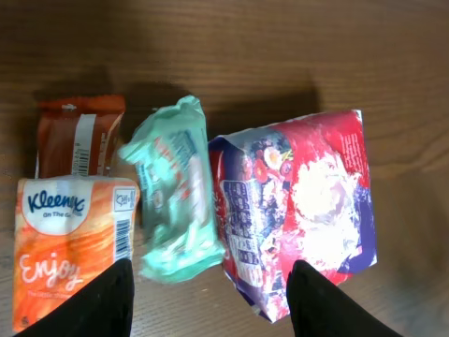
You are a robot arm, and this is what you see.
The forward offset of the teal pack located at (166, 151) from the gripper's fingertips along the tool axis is 10cm.
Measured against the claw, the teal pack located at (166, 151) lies left.
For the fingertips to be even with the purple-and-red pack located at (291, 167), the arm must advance 11cm.
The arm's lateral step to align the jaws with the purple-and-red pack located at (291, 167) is 6cm to the right.
